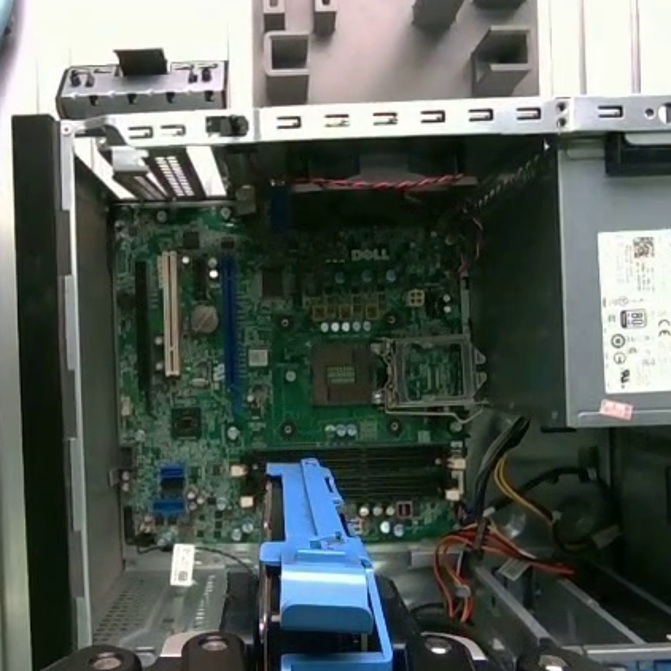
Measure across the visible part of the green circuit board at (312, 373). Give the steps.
Physical size ≈ 24.2 cm
Edge pixels: (119, 375), (467, 372)
Apparent size = √((467 − 119)² + (375 − 372)²) = 348 px
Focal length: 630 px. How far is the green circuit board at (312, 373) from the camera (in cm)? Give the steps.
Distance from the camera = focal length × physical size / apparent size = 630 × 24.2 / 348 = 43.8 cm
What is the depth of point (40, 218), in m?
0.290
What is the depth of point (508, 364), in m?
0.379
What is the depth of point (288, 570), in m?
0.130
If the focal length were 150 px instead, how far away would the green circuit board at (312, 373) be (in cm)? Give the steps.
Distance from the camera = focal length × physical size / apparent size = 150 × 24.2 / 348 = 10.4 cm
